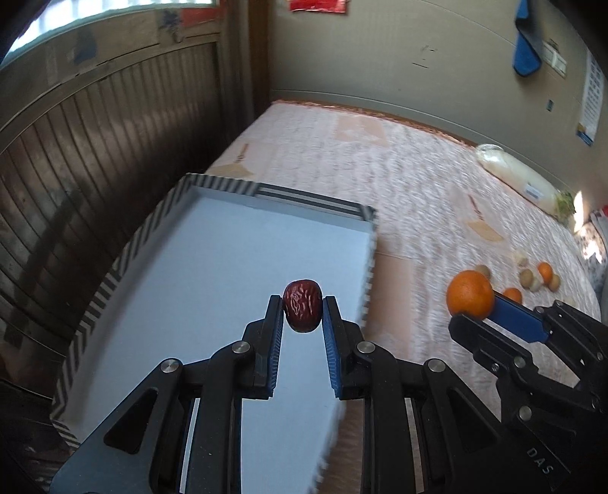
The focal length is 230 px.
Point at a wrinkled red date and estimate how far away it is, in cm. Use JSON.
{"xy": [303, 310], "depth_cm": 11.4}
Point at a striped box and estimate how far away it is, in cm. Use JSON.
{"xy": [212, 182], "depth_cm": 25.7}
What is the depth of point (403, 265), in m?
0.225
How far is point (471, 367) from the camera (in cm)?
15.7
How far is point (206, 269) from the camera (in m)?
0.213
